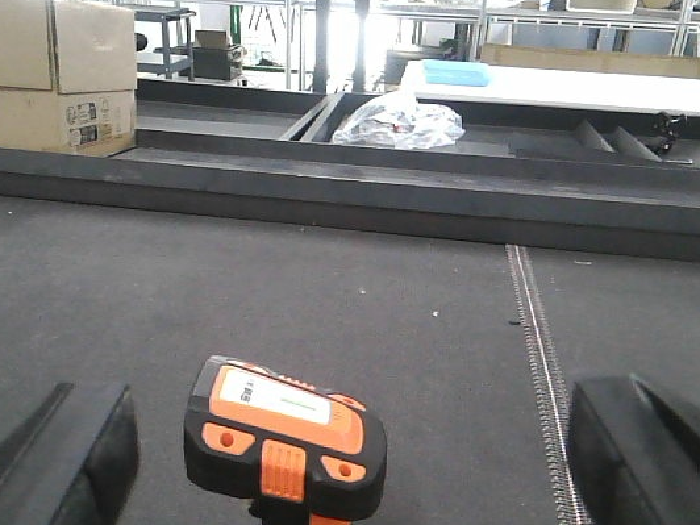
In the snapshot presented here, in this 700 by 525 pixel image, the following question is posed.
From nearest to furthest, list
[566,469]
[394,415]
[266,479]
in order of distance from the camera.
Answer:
[266,479], [566,469], [394,415]

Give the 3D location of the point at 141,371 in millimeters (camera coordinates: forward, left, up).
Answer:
(630, 200, -105)

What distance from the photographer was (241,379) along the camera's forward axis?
33.4 cm

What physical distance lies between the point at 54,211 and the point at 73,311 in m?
0.31

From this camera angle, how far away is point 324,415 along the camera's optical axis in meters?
0.33

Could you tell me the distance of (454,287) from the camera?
31.73 inches

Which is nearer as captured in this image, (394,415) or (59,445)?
(59,445)

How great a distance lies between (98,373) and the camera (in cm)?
62.2

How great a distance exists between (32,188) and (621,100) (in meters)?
1.76

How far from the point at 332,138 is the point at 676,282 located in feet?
3.26

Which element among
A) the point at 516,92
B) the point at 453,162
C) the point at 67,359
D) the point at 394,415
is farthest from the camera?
the point at 516,92

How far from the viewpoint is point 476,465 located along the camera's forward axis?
0.54 meters

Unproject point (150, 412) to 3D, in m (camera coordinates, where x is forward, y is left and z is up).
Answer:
(0.579, 0.175, -0.132)

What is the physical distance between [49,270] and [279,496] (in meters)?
0.60

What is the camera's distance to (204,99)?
6.410 ft

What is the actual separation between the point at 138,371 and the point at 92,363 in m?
0.05

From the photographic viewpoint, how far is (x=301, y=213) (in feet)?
3.12

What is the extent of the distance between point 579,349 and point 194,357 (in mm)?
400

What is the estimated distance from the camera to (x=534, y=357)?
0.68 metres

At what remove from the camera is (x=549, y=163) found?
112.2 centimetres

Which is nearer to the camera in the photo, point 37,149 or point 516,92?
point 37,149

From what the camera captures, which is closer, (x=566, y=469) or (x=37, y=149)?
(x=566, y=469)

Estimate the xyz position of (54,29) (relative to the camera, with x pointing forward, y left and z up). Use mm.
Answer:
(926, 422, 333)
